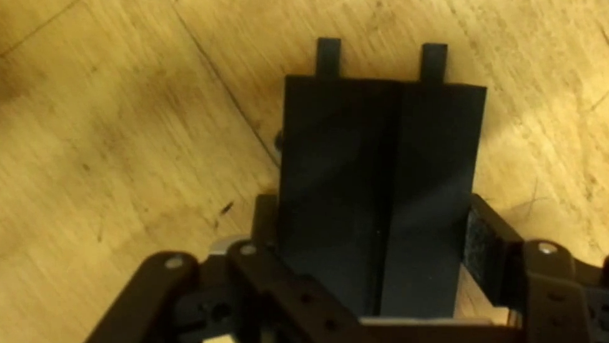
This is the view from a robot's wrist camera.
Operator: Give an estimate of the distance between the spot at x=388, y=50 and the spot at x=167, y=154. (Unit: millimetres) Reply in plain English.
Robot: Roughly 86 mm.
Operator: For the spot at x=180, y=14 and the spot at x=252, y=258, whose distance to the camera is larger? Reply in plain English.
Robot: The more distant is the spot at x=180, y=14.
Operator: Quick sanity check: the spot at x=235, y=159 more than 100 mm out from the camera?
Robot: yes
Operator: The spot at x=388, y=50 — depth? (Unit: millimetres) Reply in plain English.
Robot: Approximately 155 mm.
